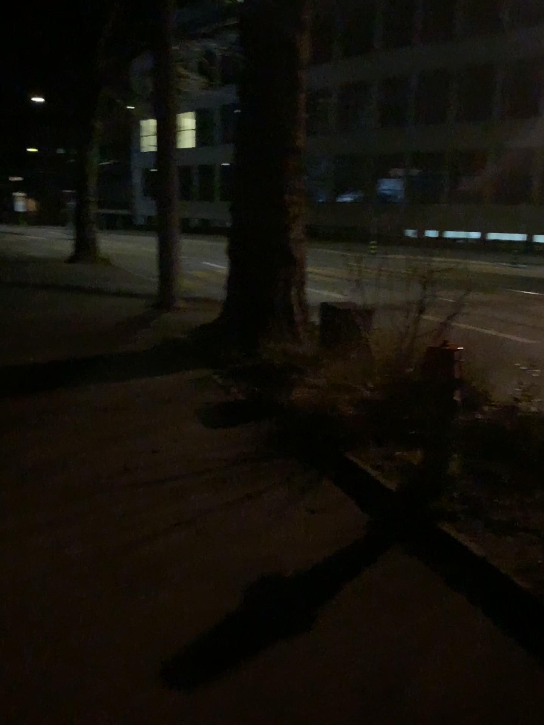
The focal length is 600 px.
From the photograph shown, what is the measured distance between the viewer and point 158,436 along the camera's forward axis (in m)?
4.19

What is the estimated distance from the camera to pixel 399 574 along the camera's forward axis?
8.54ft

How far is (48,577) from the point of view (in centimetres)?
252

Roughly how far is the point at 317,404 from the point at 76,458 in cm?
169

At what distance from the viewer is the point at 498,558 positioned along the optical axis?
2.61m

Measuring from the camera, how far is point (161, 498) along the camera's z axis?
10.8 ft

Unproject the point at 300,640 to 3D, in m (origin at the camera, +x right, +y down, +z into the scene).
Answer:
(0.11, 1.03, 2.19)

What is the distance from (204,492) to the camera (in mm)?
3367

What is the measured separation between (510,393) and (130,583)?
2.95m

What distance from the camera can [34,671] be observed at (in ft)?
6.59

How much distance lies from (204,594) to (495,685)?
1.11 m

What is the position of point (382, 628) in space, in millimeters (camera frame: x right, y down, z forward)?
(416, 1023, 2252)

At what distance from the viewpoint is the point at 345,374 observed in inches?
177

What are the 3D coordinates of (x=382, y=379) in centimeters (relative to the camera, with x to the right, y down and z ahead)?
(81, 18, 440)

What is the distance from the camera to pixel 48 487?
11.1 ft
